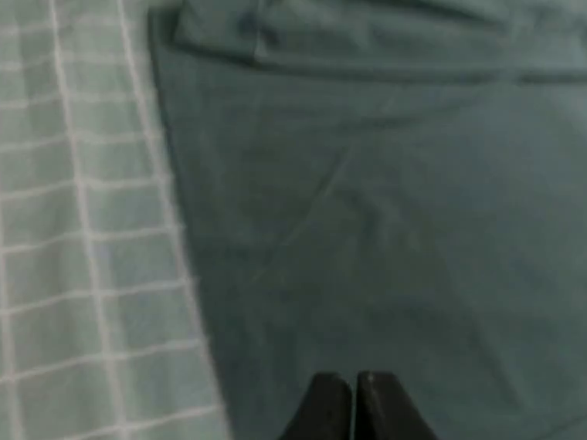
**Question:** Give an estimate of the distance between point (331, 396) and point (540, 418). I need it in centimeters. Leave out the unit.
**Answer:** 30

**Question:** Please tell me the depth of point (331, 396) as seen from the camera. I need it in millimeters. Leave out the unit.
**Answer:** 102

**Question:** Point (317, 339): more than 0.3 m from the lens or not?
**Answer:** Yes

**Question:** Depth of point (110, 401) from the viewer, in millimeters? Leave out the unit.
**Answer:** 341

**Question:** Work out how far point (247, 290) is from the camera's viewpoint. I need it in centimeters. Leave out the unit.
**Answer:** 39

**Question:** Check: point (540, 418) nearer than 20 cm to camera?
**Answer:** No

